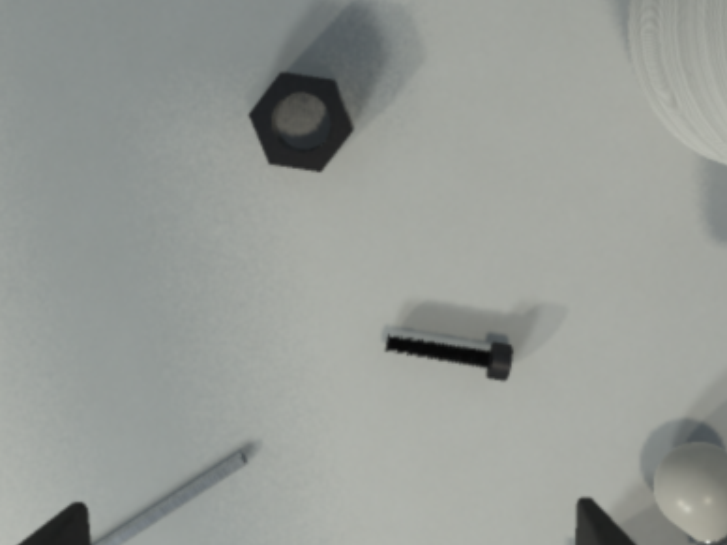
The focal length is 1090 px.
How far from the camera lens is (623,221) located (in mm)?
324

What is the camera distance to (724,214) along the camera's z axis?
32.3 centimetres

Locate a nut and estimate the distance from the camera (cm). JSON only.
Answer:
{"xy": [268, 124], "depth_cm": 30.8}

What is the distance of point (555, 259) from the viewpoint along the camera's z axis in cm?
32.7

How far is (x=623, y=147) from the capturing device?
1.051ft

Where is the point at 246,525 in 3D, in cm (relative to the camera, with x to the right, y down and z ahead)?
(-3.7, 8.1, 34.5)

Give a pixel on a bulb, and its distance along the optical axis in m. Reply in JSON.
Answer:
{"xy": [703, 500], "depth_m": 0.312}

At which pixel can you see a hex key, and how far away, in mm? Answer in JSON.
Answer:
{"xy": [147, 523], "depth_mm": 341}

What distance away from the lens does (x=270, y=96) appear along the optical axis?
0.307 meters

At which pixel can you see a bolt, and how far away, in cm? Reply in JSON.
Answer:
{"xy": [458, 354], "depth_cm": 32.5}

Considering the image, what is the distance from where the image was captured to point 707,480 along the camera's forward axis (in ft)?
1.024

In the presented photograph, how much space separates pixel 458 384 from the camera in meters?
0.335

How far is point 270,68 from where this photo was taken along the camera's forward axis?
1.046 feet

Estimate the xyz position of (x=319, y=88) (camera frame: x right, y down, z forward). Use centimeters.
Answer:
(-1.2, -5.1, 30.6)
